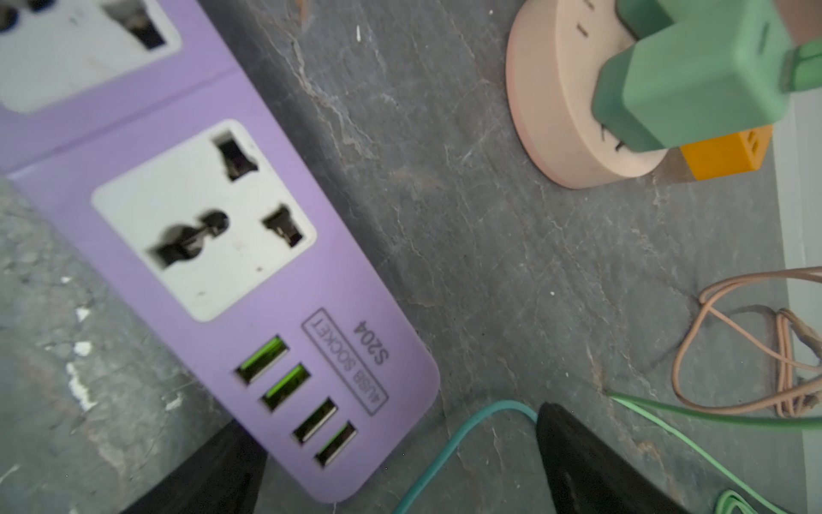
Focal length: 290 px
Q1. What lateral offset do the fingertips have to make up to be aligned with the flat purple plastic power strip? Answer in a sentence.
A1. It comes to 36 millimeters to the left.

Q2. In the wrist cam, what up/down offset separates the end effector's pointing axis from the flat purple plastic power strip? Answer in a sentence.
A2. It's 53 millimeters up.

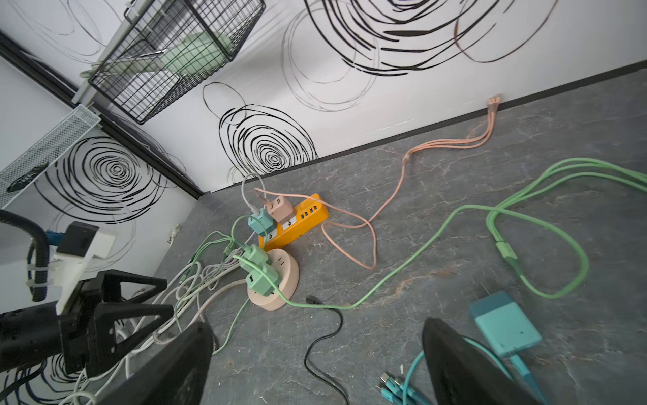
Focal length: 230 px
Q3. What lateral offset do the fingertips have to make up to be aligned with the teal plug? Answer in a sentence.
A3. It comes to 186 millimeters to the right.

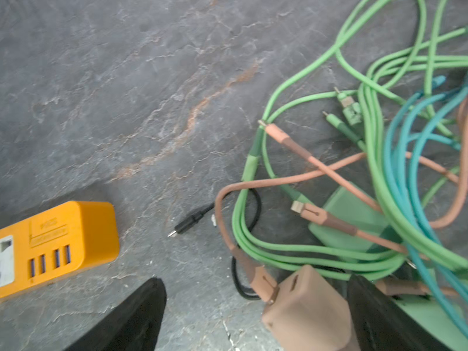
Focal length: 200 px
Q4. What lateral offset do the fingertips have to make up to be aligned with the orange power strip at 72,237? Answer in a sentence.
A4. It comes to 134 millimeters to the left.

